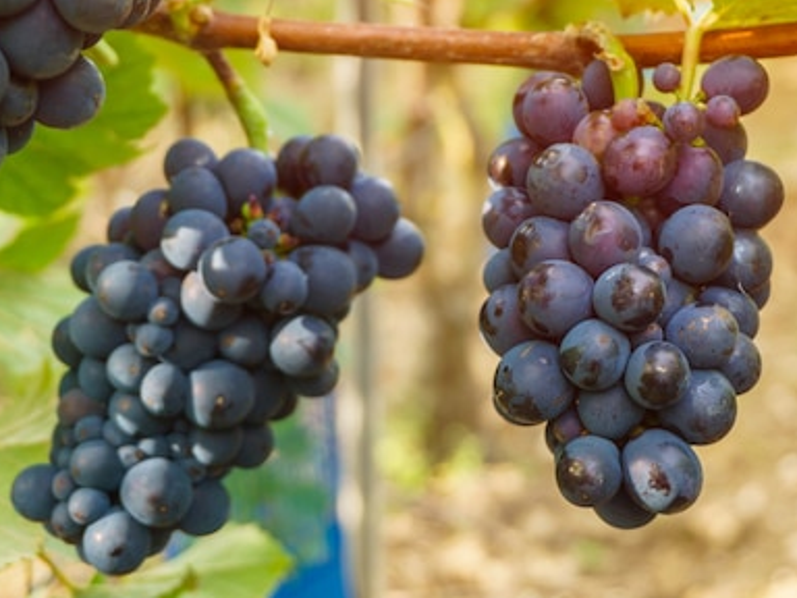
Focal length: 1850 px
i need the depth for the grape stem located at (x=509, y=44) 15.8 inches
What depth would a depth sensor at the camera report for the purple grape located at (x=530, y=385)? 14.0 inches
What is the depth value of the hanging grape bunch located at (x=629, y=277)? 13.8 inches
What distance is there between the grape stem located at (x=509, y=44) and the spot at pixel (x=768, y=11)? 2.2 inches
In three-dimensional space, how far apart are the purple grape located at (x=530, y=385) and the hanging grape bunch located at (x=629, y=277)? 1.1 inches
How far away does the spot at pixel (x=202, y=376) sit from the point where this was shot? 15.7 inches
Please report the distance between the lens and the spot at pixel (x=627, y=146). 14.2 inches
